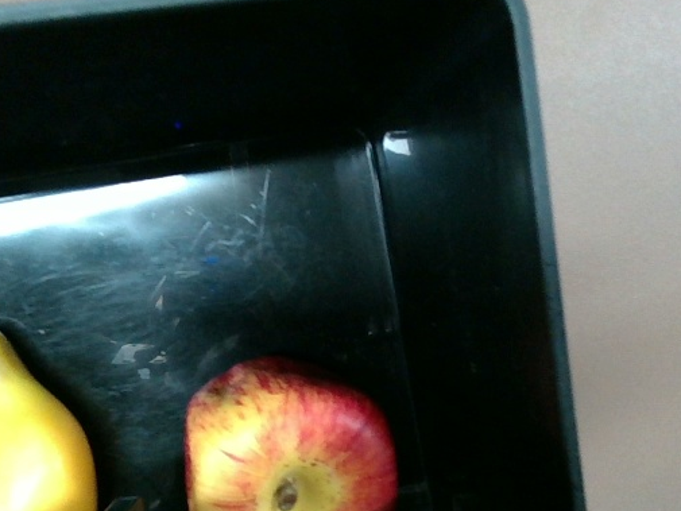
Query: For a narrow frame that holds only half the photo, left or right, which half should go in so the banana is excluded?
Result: Right.
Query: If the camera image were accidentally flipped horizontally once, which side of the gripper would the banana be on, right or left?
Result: Right.
